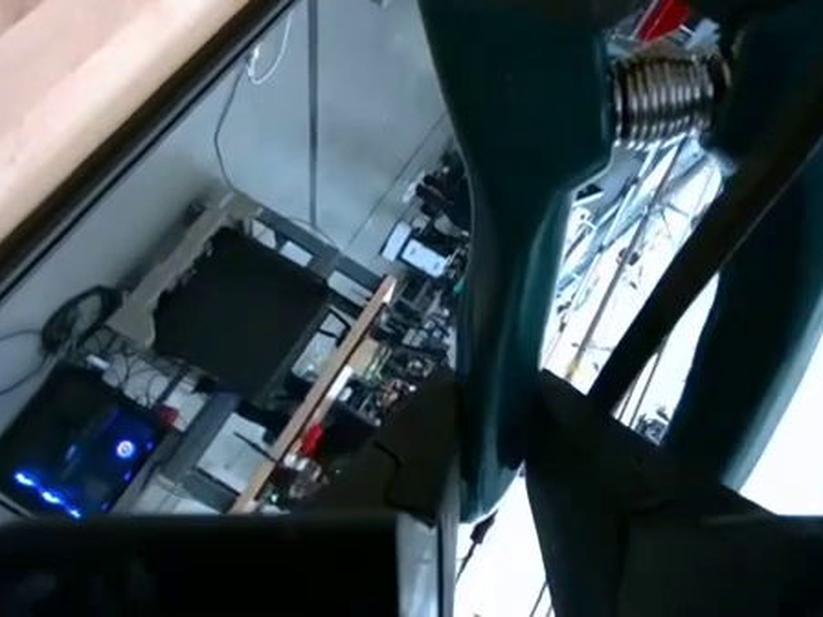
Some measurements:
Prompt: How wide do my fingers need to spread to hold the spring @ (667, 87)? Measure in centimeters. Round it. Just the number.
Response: 1

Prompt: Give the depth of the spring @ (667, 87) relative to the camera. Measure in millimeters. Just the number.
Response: 78

